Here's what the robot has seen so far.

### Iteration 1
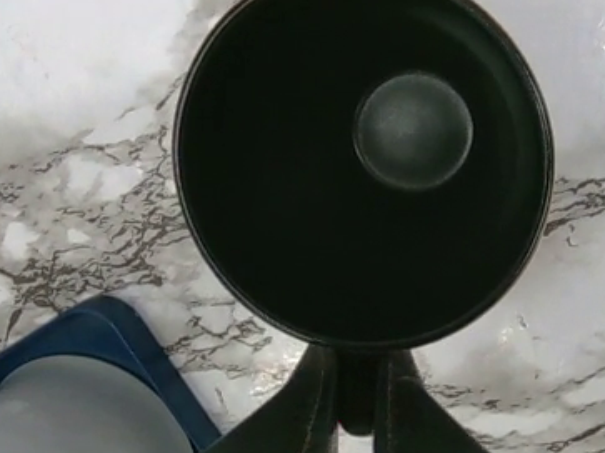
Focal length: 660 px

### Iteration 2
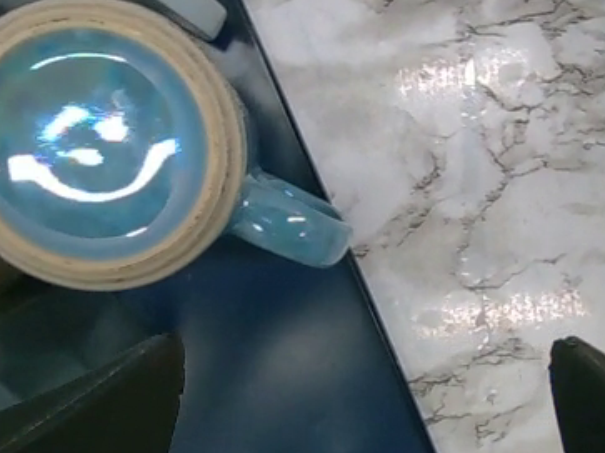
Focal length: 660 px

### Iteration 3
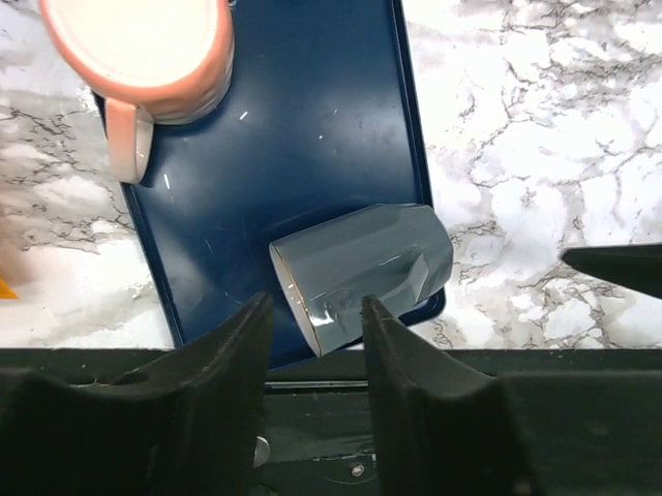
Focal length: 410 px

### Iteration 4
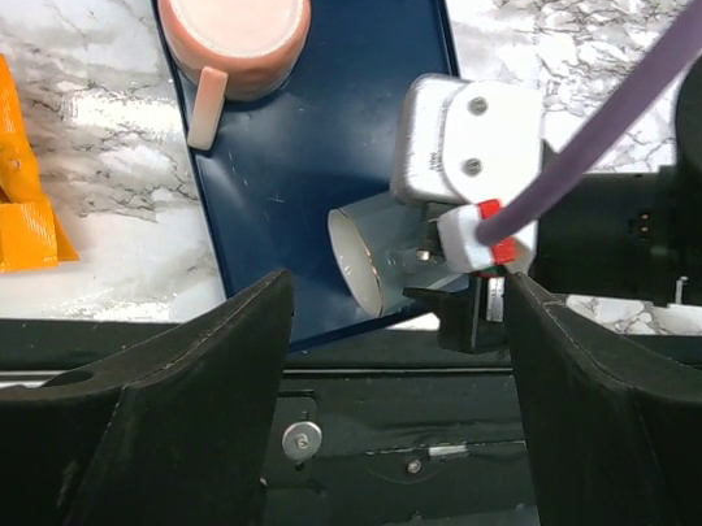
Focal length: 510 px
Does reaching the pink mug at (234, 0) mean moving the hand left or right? Left.
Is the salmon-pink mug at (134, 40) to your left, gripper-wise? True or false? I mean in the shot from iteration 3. True.
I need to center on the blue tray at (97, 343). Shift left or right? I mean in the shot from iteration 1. Looks like left.
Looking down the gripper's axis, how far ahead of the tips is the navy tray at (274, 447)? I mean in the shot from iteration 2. 6.0 cm.
